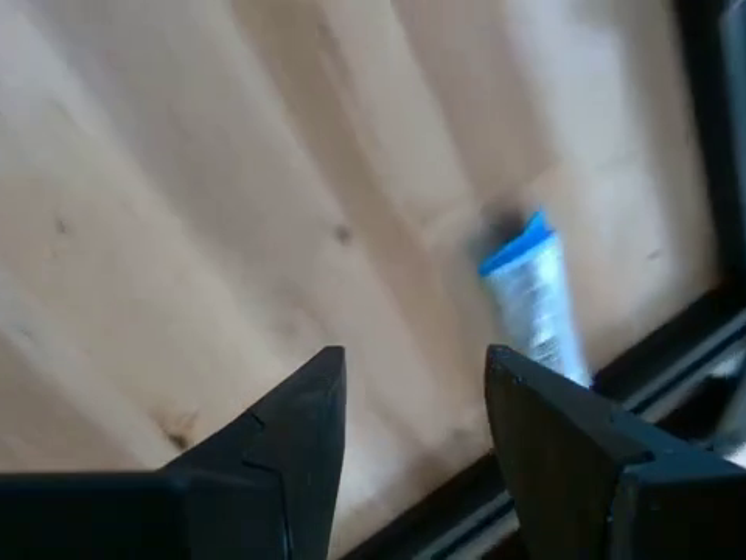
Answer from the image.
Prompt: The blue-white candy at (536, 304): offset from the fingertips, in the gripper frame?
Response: right: 5.1 cm, down: 2.1 cm, forward: 8.2 cm

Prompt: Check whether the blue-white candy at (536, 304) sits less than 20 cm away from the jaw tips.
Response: yes

